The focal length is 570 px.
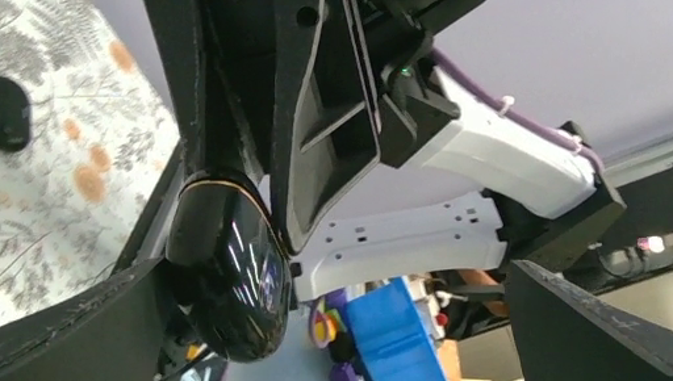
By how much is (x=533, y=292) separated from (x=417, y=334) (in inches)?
32.14

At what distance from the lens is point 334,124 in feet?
0.677

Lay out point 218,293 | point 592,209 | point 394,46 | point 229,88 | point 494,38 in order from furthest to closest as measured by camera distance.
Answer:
1. point 494,38
2. point 592,209
3. point 394,46
4. point 229,88
5. point 218,293

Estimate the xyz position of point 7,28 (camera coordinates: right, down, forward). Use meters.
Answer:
(-0.298, -0.147, 0.514)

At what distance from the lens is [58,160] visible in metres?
0.508

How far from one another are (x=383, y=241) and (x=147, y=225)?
10.21 inches

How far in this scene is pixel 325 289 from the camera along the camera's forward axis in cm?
51.0

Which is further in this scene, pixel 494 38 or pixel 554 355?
pixel 494 38

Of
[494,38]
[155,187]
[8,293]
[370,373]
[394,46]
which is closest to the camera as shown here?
[394,46]

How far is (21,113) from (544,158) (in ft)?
1.354

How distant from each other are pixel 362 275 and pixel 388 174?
342 millimetres

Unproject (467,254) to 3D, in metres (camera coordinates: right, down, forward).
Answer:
(0.117, 0.057, 0.503)

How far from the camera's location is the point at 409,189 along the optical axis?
847 millimetres

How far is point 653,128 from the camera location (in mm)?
804

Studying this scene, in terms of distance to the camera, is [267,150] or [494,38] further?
[494,38]

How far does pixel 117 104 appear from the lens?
2.094 feet

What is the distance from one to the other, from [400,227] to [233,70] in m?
0.318

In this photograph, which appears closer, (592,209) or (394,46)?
(394,46)

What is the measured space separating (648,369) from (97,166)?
559mm

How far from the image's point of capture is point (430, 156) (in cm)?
38.1

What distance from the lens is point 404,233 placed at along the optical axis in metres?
0.509

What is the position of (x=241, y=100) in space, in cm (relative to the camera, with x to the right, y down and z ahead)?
(-3.8, -3.6, 22.6)

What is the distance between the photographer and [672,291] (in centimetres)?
413.1
